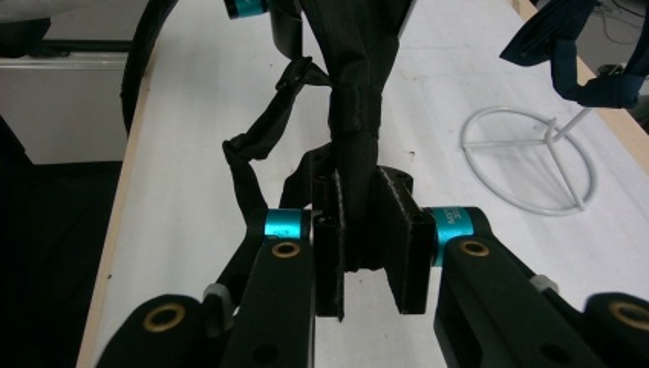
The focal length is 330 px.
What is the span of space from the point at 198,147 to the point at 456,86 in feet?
0.980

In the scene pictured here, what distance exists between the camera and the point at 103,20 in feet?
4.823

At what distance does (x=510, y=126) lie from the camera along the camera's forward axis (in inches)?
14.32

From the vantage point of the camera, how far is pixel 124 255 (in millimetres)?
247

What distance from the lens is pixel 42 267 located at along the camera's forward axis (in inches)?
14.52

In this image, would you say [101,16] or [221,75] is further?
[101,16]

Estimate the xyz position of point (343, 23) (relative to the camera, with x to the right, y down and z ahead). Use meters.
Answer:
(0.006, -0.047, 0.098)

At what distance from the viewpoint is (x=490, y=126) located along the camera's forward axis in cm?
36.0

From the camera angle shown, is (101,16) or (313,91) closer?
(313,91)

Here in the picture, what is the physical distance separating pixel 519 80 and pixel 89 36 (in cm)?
166.2

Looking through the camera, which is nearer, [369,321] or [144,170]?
[369,321]

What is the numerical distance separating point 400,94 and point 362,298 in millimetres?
234

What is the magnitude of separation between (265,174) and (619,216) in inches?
13.01

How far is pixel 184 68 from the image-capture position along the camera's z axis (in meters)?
0.368

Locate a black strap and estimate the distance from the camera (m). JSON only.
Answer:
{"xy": [355, 98], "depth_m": 0.090}

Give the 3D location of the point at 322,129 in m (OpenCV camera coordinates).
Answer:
(-0.003, -0.054, 0.334)

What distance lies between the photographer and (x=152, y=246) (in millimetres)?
253

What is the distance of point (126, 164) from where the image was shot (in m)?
0.292
